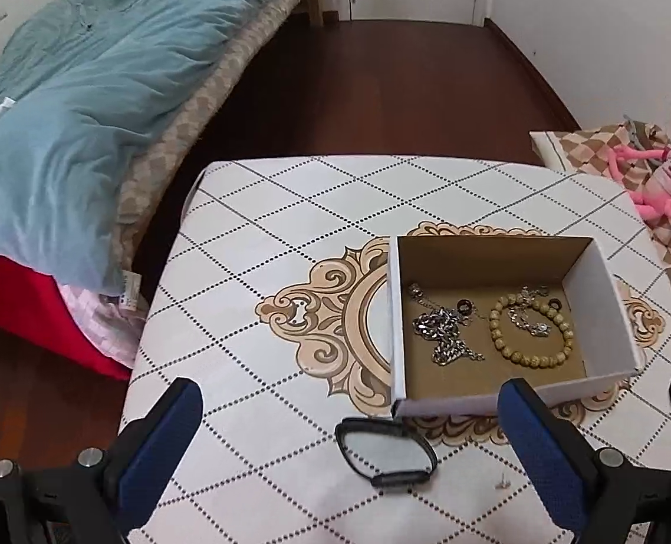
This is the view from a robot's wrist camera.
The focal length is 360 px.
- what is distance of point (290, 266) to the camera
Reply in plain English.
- Depth: 34.1cm.
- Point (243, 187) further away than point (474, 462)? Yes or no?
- yes
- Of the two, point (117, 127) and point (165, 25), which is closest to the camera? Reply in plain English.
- It's point (117, 127).
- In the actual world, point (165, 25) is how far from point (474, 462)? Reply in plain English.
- They're about 81.0cm apart.
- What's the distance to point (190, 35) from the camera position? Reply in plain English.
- It's roughly 53.3cm from the lens.
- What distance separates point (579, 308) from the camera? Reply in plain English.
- 26.9cm or so.
